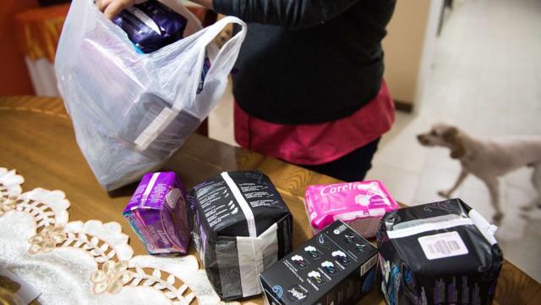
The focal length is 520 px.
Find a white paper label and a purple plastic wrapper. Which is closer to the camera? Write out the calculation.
White paper label: at (443, 245), depth ~ 66.8 cm
Purple plastic wrapper: at (160, 213), depth ~ 77.0 cm
Compare the depths: 66.8 < 77.0
Closer to the camera: white paper label
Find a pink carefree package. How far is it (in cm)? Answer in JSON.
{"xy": [349, 205], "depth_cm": 81.0}
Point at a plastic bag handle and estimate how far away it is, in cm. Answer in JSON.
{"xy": [226, 47], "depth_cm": 84.3}
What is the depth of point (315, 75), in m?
0.979
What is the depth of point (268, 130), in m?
1.061
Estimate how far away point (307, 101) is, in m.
1.004
